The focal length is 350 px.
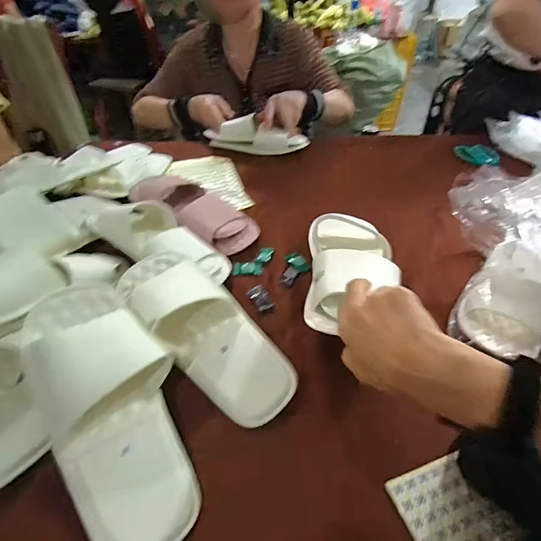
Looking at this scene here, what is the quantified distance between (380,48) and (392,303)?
86.96 inches

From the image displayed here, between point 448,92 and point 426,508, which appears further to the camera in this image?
point 448,92

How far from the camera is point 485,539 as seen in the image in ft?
0.987

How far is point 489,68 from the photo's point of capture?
44.89 inches

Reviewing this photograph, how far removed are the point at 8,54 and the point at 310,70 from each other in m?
0.981

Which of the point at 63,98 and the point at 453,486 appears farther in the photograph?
the point at 63,98

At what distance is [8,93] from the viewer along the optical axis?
1.269m

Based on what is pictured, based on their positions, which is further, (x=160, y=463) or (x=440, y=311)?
(x=440, y=311)

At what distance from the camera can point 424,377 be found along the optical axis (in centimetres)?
26.0

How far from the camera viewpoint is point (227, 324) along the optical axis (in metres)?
0.442

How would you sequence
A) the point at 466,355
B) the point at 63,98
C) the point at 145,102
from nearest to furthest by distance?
the point at 466,355
the point at 145,102
the point at 63,98

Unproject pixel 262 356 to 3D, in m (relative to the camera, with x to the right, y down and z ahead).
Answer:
(-0.009, 0.101, 0.414)

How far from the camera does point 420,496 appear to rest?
324 mm

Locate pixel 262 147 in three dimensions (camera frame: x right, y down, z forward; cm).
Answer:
(-1.9, -28.4, 81.2)

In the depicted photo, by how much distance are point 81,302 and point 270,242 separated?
304 mm

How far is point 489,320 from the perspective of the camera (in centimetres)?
46.1

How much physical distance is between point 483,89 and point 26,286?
1.376m

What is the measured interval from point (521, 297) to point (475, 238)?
0.132 meters

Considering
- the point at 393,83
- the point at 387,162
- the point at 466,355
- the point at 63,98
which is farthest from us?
the point at 393,83

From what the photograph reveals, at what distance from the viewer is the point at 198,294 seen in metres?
0.471

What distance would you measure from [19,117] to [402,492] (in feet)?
5.403

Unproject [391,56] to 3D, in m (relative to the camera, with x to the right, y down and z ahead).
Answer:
(0.695, -1.230, 2.026)

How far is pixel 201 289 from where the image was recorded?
1.559 ft
